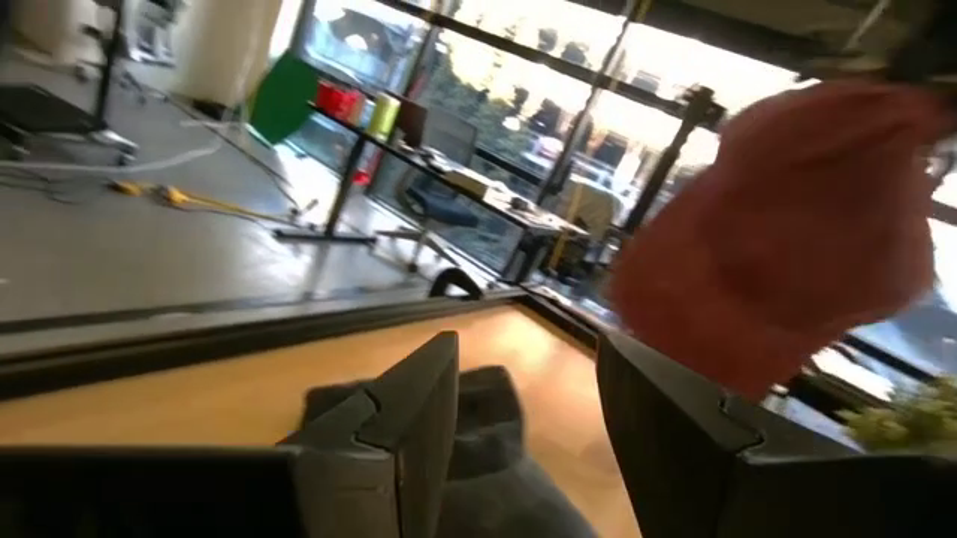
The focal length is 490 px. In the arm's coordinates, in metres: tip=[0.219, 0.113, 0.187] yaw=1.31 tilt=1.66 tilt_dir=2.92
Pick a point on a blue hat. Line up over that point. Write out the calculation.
Blue hat: at (494, 426)
Where the gripper would land: below the picture
Offset right in the picture: about 0.062 m
Offset up in the picture: about 0.210 m
Picture right, in the arm's axes = (cos(yaw), sin(yaw)) = (cos(1.31), sin(1.31)) = (0.258, 0.966)
Picture up, in the arm's axes = (-sin(yaw), cos(yaw)) = (-0.966, 0.258)
Move = offset right * picture right + offset up * picture up = 0.062 * (0.258, 0.966) + 0.210 * (-0.966, 0.258) = (-0.187, 0.114) m
Target = tip + move = (0.219, 0.113) + (-0.187, 0.114) = (0.032, 0.227) m
Distance to move = sqrt((-0.187)^2 + 0.114^2) = 0.219 m
Lined up already (within 0.02 m)? 0.219 >= 0.02, so no
